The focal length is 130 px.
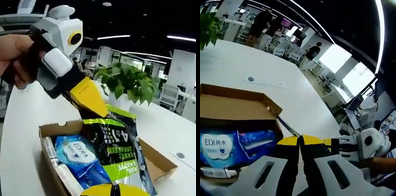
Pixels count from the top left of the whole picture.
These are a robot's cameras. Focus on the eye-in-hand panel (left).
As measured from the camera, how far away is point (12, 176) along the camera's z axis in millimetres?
241

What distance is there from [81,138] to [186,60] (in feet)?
18.650

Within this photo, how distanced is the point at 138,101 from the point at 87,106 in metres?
1.055

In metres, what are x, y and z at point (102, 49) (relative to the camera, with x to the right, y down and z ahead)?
(0.164, -2.314, 5.914)

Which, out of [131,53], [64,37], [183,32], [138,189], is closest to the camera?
[138,189]

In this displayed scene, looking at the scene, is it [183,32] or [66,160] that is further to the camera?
[183,32]

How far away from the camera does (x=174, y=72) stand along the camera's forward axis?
4764mm

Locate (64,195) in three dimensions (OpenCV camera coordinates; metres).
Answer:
(-0.083, 0.210, 0.223)

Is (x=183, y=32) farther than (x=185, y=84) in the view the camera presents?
No

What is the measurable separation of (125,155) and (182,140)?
580 millimetres

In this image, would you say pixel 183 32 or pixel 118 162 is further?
pixel 183 32

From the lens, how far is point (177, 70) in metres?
4.656

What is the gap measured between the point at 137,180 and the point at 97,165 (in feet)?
0.585

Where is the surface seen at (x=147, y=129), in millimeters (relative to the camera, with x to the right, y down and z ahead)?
(251, 154, 613)

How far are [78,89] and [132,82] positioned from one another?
57.9cm

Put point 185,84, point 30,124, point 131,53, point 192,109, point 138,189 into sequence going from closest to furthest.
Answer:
1. point 138,189
2. point 30,124
3. point 192,109
4. point 185,84
5. point 131,53

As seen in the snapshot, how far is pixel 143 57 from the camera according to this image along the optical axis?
224.20 inches

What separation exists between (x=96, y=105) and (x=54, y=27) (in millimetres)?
124

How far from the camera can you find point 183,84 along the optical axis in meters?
4.510

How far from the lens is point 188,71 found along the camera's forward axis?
433.1 centimetres

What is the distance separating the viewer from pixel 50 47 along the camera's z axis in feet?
0.459

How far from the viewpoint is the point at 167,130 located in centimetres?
62.7

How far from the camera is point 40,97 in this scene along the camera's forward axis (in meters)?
0.891
